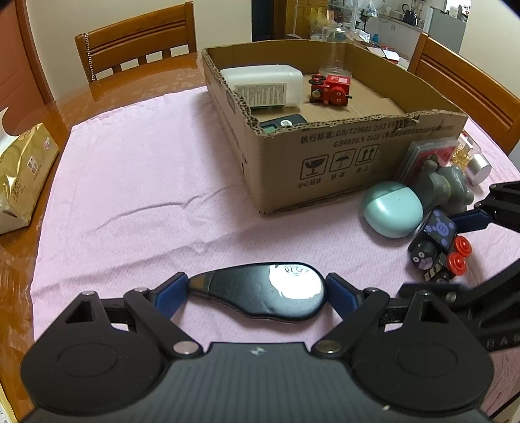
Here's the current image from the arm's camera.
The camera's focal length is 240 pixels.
Set the gripper width for the glossy black teardrop-shaped case: how wide is it?
33 millimetres
Need depth of the glossy black teardrop-shaped case from the camera.
132 millimetres
